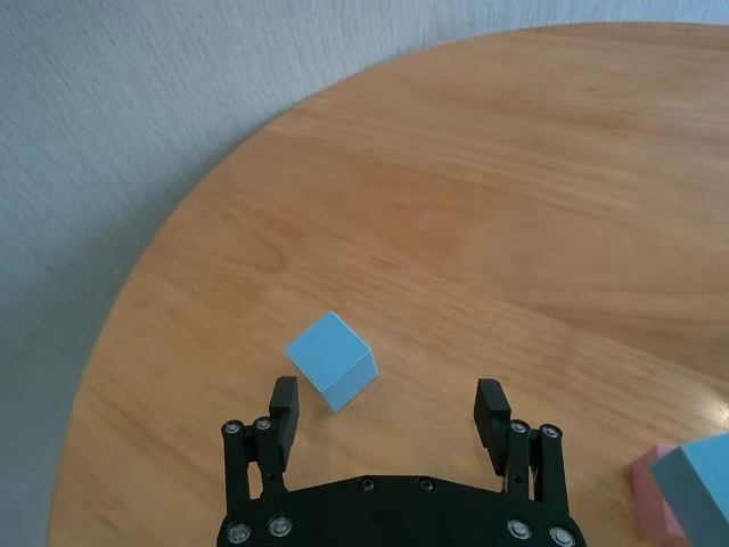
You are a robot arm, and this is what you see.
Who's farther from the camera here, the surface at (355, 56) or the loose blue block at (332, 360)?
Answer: the surface at (355, 56)
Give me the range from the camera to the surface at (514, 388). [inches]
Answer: 8.5in
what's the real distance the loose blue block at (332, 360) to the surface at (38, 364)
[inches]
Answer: 14.8in
